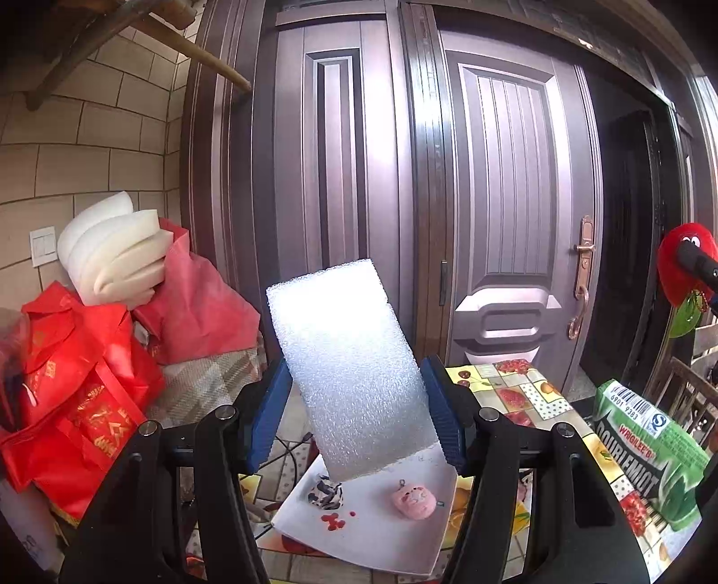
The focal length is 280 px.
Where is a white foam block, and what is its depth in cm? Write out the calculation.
Location: (348, 353)
Edges: (299, 387), (408, 347)
Size in the image = √((408 - 299)² + (387 - 347)²) = 116 px
True size ≈ 4.7 cm
Depth = focal length · true size / size in the image = 280 · 4.7 / 116 = 11.3 cm
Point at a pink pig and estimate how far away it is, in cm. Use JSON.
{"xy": [415, 502], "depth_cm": 34.4}
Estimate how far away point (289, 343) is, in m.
0.109
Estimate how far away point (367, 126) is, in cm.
83.4
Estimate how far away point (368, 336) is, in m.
0.112
